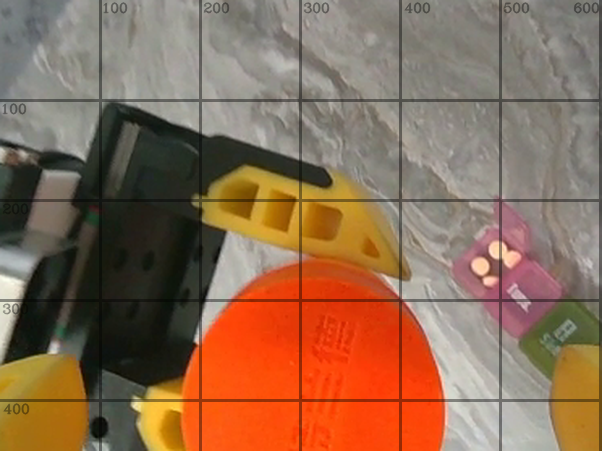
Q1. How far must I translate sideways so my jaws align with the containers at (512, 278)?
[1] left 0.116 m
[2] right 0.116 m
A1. [2] right 0.116 m

